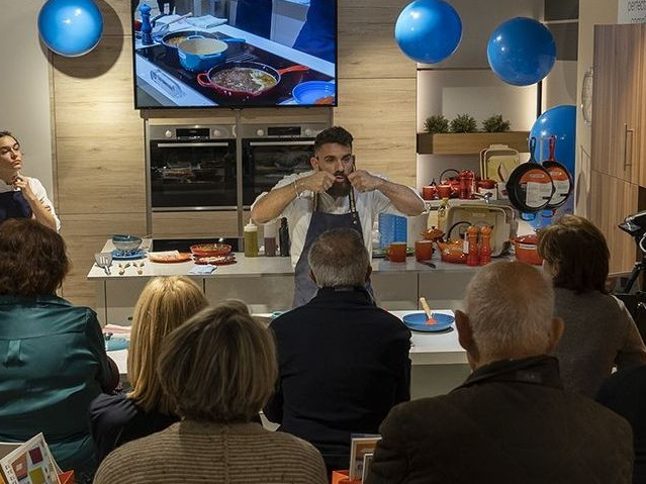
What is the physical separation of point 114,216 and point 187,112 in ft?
3.03

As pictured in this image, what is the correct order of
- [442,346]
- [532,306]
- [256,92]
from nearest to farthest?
[532,306], [442,346], [256,92]

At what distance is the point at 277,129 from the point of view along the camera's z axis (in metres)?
8.38

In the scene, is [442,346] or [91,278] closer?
[442,346]

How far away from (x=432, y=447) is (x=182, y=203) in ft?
21.0

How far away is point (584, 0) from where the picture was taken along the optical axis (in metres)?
6.18

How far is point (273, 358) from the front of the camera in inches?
91.6

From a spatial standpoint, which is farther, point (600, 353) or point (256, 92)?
point (256, 92)

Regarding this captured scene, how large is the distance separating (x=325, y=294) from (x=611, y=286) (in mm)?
1919

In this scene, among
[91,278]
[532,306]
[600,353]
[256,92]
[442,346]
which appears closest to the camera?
[532,306]

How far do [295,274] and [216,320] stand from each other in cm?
309

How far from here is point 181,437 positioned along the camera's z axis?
225 cm

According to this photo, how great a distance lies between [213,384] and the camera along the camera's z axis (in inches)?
88.1

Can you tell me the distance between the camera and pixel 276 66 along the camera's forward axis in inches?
324

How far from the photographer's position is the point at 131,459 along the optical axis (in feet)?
7.40

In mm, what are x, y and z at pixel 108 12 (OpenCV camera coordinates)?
(-1472, -1577, 8165)

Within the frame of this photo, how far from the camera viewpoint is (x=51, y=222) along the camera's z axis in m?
6.50

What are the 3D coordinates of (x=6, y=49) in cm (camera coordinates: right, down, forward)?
(-220, -134, 828)

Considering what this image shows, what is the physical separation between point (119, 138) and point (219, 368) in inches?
249

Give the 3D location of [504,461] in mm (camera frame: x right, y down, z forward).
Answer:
(332, 400, 2166)

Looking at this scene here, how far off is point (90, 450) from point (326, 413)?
0.77 m

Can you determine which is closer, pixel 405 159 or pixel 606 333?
pixel 606 333

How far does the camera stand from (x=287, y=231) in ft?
20.3
